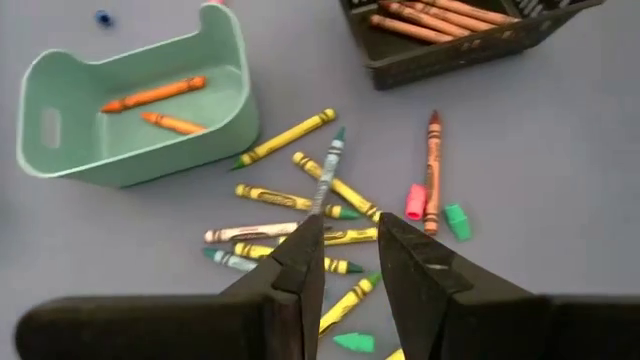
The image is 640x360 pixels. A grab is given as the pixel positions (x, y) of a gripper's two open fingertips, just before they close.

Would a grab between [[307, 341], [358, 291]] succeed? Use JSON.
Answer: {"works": false, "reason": "slips"}

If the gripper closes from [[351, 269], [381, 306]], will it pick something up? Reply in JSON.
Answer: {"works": false, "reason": "blocked"}

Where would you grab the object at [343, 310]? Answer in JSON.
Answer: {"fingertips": [[323, 292], [352, 331]]}

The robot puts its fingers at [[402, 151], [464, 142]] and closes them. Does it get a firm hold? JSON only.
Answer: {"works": true}

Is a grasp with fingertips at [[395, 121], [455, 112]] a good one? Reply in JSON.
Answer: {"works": false, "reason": "off_balance"}

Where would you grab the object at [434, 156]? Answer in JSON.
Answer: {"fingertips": [[392, 165], [471, 157]]}

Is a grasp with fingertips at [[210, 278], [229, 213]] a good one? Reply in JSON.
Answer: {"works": true}

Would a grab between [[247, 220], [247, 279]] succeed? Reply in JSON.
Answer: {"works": true}

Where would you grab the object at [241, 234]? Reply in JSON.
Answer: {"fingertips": [[243, 213], [246, 286]]}

